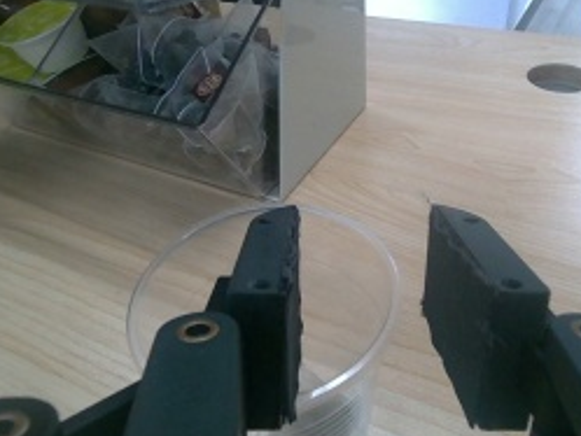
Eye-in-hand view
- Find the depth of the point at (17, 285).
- 28.0 cm
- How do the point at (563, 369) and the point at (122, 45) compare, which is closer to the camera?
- the point at (563, 369)
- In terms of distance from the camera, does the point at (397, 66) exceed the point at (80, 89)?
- yes
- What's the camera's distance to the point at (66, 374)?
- 23.4 cm
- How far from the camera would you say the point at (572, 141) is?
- 32.2 cm
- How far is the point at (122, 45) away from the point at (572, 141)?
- 29.4 cm
